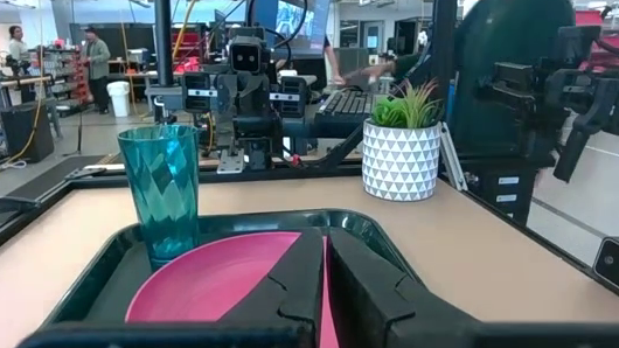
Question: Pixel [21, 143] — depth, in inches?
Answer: Estimated at 149.2 in.

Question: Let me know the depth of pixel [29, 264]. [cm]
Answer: 44.2 cm from the camera.

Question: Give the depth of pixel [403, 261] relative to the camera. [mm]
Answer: About 401 mm from the camera.

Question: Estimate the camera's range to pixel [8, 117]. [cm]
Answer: Somewhere near 368.2 cm.

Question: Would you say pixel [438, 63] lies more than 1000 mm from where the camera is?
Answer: nope

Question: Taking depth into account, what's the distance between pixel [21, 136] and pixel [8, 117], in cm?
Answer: Approximately 21.5 cm.

